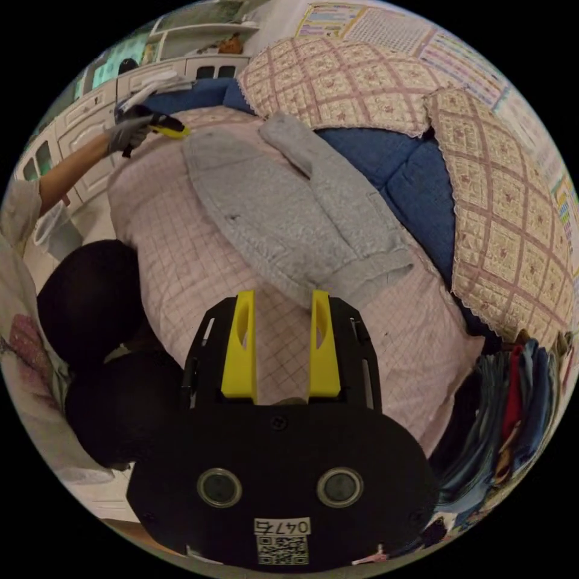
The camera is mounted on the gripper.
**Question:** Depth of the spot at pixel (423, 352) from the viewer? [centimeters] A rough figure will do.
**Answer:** 33 centimeters.

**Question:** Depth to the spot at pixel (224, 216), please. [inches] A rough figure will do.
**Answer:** 12 inches.

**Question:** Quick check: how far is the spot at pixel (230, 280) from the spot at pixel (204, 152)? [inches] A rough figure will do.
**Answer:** 18 inches.

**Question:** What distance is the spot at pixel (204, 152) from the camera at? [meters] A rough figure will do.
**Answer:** 0.38 meters.

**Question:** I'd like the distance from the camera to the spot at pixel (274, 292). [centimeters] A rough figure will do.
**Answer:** 29 centimeters.

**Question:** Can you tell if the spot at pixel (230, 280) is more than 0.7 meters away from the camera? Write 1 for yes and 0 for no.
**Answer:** 0

